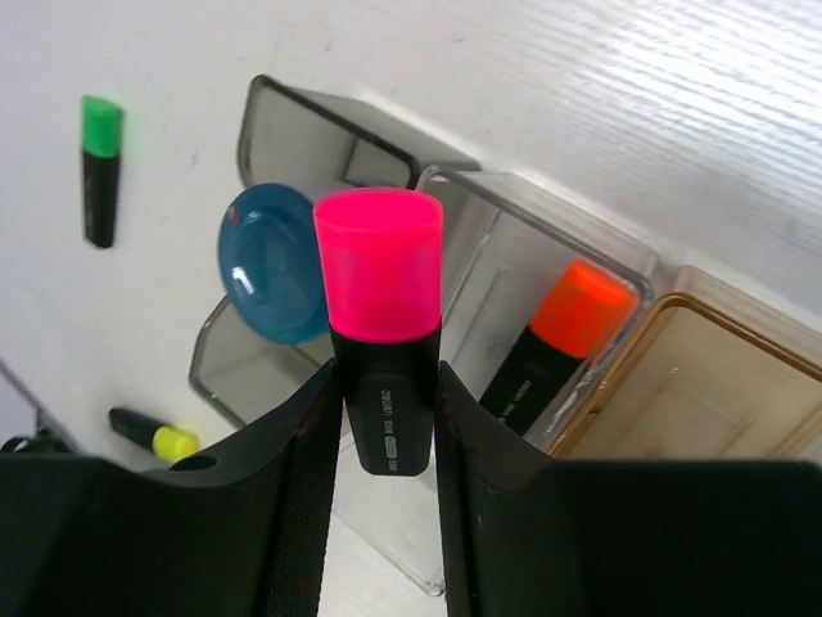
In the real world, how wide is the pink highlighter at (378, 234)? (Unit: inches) 1.0 in
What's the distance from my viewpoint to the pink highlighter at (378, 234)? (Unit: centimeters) 10.1 cm
